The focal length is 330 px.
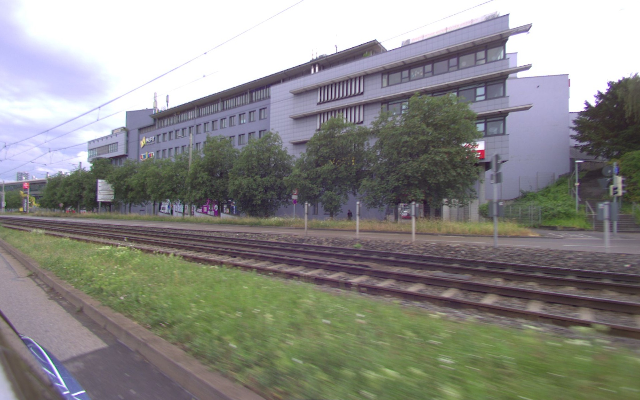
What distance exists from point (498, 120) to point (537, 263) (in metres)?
27.7

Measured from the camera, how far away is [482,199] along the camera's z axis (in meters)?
33.7

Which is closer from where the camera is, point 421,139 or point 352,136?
point 421,139

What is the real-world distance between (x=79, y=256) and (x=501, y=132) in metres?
33.9

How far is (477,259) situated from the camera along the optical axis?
30.4 feet

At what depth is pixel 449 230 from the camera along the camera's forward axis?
21548 mm

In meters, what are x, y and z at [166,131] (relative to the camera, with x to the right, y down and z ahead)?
(-32.31, -14.37, 72.53)

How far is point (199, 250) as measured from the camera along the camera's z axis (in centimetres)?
1187

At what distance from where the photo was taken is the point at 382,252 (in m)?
11.1

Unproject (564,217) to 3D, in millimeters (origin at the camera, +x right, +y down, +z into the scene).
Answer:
(19008, 1402, 25338)

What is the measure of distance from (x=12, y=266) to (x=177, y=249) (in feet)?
16.5

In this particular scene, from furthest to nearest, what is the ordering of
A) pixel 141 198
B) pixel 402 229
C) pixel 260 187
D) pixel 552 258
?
pixel 141 198 → pixel 260 187 → pixel 402 229 → pixel 552 258

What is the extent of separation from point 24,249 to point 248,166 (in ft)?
81.9

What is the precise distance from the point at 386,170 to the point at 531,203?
16878 millimetres

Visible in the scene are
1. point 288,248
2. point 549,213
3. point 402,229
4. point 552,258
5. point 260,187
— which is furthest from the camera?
point 260,187

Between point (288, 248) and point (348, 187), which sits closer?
point (288, 248)

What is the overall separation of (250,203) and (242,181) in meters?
2.75

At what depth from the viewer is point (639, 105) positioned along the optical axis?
89.0ft

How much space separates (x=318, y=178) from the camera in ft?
98.1

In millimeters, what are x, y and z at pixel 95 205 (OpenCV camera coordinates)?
(-41092, 1263, 62107)

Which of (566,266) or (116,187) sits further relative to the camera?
(116,187)

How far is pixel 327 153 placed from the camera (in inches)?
1155

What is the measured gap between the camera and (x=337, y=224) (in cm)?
2686
